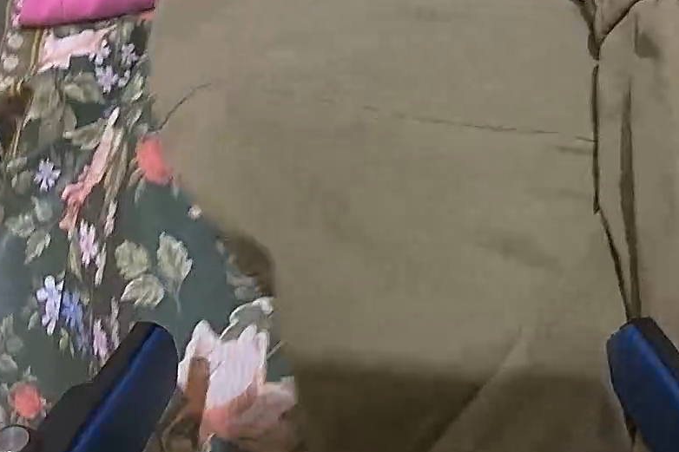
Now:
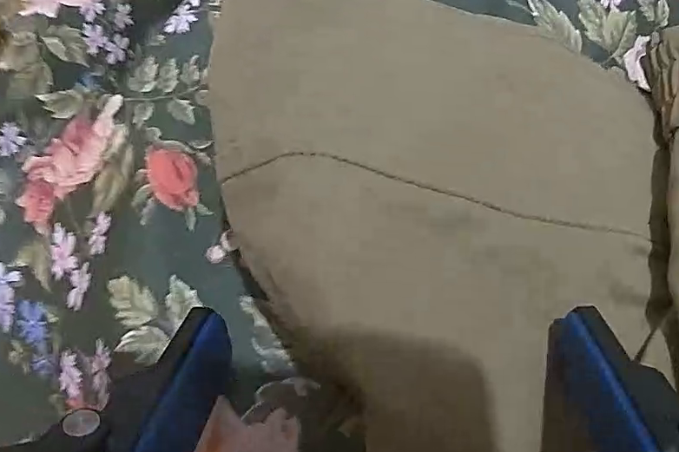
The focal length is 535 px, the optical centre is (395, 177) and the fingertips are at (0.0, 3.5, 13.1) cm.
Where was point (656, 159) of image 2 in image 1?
[591, 60]
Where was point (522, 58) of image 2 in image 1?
out of view
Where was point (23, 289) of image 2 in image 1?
[65, 285]
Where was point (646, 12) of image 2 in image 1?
out of view
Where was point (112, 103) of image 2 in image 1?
[112, 116]
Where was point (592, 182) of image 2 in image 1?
[516, 89]
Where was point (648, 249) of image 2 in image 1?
[581, 146]
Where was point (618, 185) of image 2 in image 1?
[545, 89]
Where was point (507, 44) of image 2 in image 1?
out of view
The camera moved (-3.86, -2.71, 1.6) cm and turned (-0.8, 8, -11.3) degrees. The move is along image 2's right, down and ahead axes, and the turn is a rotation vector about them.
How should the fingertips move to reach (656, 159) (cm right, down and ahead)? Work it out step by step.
Match in image 1: (591, 60)
Lens distortion: too large to triangulate
Depth: about 15.4 cm
Right of the camera: about 8.2 cm
Down from the camera: about -0.6 cm
Offset = (right, down, depth) - fingertips = (8.2, -0.6, 15.4) - (0.0, 3.5, 13.1) = (8.2, -4.1, 2.3) cm
Between the fingers? no
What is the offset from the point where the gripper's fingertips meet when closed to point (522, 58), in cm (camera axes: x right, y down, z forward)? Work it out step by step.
Match in image 1: out of view, so can't triangulate
Depth: about 14.9 cm
Right of the camera: about 3.7 cm
Down from the camera: about -3.4 cm
Offset = (right, down, depth) - fingertips = (3.7, -3.4, 14.9) - (0.0, 3.5, 13.1) = (3.7, -6.9, 1.8) cm
Between the fingers? no
